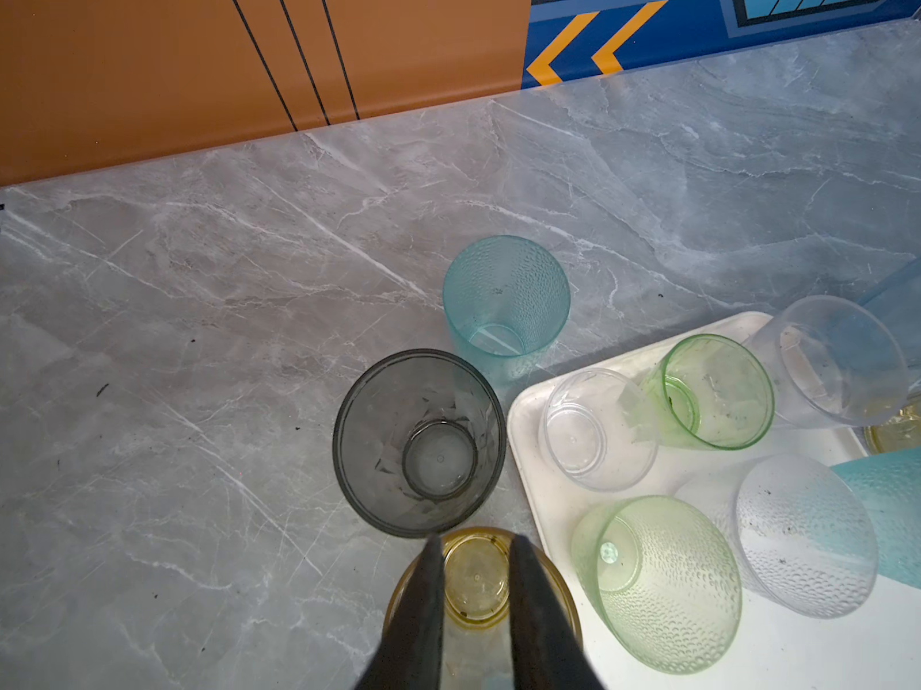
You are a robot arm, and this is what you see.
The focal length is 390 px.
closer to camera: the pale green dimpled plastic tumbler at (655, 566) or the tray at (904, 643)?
The pale green dimpled plastic tumbler

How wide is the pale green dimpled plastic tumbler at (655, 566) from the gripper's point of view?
3.0 inches

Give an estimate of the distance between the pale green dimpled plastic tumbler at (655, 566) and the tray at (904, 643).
9.6 inches

